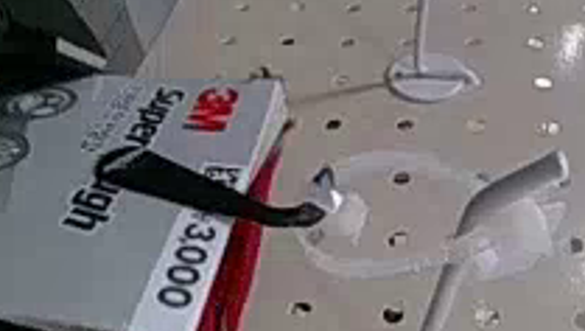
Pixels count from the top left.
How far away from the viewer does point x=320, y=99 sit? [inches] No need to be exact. It's roughly 10 in from the lens.
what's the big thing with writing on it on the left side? a grey and white package
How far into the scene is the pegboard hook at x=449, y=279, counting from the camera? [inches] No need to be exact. Depth: 4 in.
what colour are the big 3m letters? red
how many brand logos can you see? there's just one brand logo.
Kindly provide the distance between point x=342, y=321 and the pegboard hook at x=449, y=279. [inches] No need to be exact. I get 3 in.
